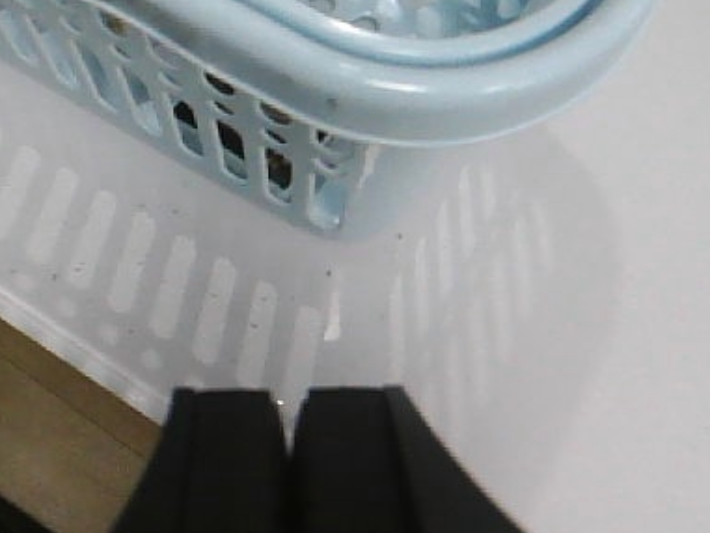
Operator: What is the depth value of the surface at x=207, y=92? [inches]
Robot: 10.9in
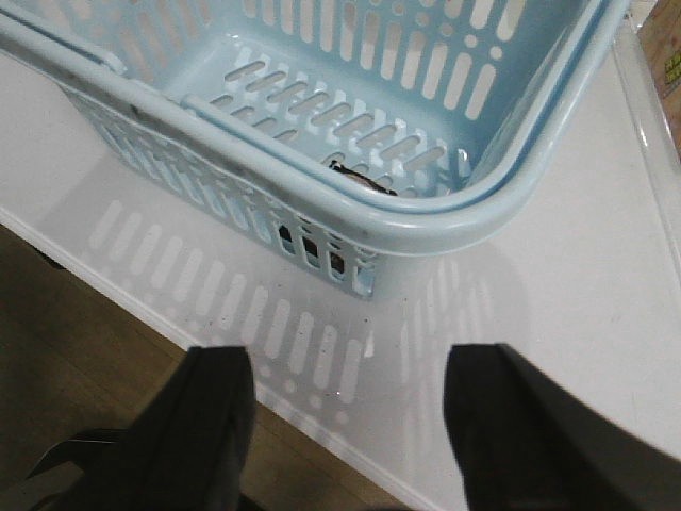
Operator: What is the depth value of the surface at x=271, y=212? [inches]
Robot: 12.1in
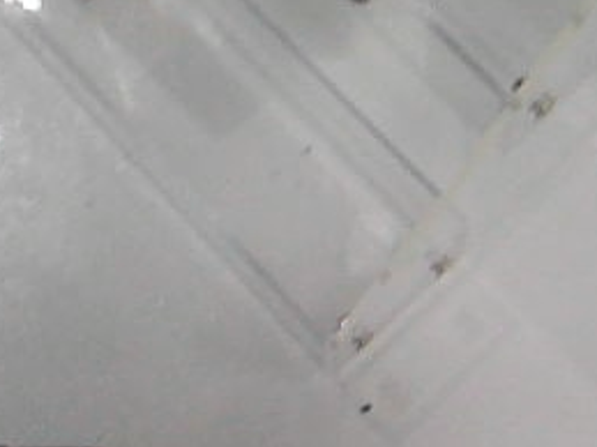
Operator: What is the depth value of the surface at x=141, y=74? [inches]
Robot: 14.4in
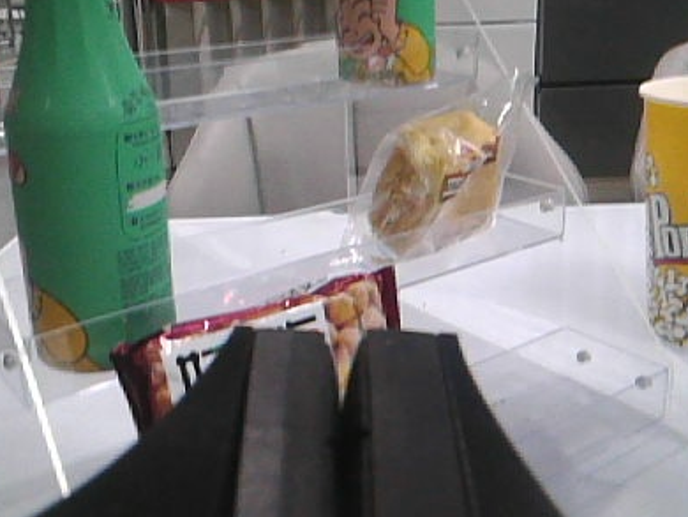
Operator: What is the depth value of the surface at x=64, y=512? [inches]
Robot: 2.9in
